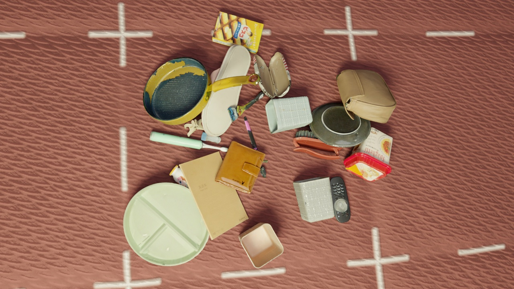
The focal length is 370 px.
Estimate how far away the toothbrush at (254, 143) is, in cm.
107.7
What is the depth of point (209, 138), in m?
1.046
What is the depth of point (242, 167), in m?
1.012
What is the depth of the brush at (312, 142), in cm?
108.2
